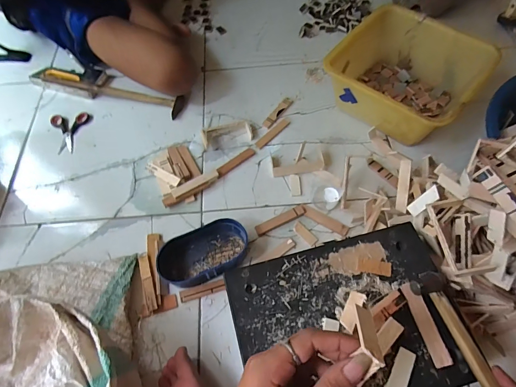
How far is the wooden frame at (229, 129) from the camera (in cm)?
72.3
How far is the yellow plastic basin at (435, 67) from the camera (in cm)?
71.4
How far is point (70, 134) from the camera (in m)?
0.748
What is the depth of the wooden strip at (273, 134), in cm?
73.2
